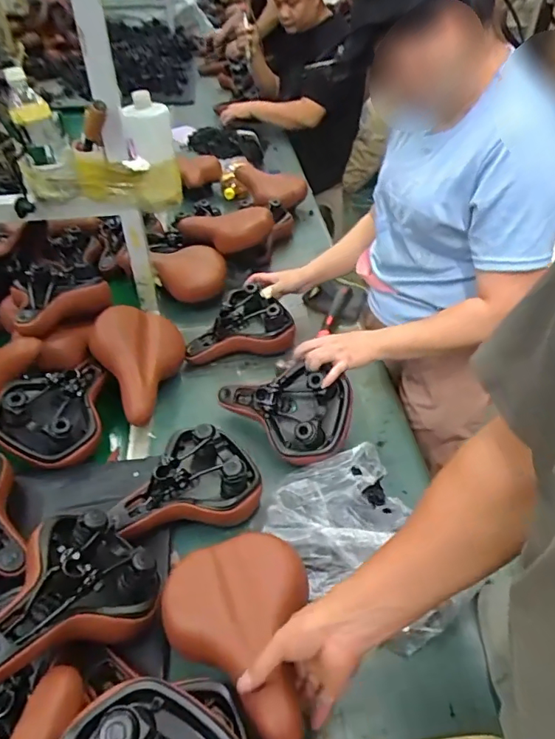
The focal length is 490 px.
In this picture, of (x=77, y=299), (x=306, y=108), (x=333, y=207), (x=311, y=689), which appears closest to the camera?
(x=311, y=689)

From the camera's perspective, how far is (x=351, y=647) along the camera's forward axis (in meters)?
0.488

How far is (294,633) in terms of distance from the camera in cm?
51.4

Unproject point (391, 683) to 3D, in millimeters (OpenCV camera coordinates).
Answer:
(148, 408, 642)

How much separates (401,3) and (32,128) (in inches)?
27.65

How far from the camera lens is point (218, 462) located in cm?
82.4

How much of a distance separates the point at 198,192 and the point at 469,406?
3.629 feet

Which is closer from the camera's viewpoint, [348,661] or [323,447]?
[348,661]

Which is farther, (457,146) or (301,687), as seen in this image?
(457,146)

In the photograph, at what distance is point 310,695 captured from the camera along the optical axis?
0.577 metres

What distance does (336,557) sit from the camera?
72.5 centimetres

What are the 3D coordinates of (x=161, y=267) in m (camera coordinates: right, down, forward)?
(-0.280, -0.246, 1.187)

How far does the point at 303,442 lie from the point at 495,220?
447 mm

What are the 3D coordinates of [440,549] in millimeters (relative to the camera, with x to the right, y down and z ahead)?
(148, 163, 447)

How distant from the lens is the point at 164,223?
144.7 centimetres

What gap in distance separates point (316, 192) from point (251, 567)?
6.640ft

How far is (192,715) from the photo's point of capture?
1.565 ft

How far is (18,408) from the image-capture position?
33.42 inches

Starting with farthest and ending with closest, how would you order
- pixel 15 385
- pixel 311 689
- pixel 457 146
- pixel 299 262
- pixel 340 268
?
pixel 299 262 > pixel 340 268 > pixel 15 385 > pixel 457 146 > pixel 311 689

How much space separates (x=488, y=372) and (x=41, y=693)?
55.8cm

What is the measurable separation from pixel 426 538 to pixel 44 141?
99.7cm

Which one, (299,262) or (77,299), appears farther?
(299,262)

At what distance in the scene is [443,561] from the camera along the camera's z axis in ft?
1.465
